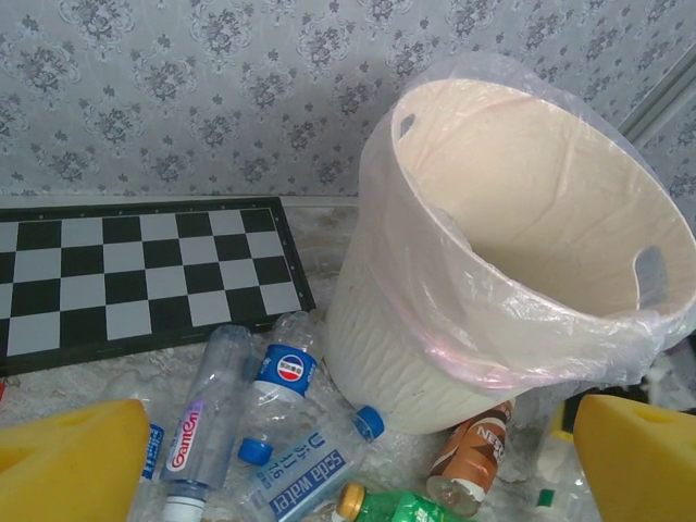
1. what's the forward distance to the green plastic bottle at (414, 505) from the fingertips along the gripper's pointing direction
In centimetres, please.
18.5 cm
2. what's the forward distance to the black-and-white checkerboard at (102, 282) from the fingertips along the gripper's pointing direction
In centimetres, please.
32.1 cm
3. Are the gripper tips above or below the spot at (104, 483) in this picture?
Above
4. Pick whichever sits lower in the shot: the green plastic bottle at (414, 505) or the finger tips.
The green plastic bottle at (414, 505)
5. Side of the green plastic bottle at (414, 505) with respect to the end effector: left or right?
Right
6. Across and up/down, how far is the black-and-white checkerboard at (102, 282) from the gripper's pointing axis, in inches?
Left: 10.6 in / down: 5.5 in
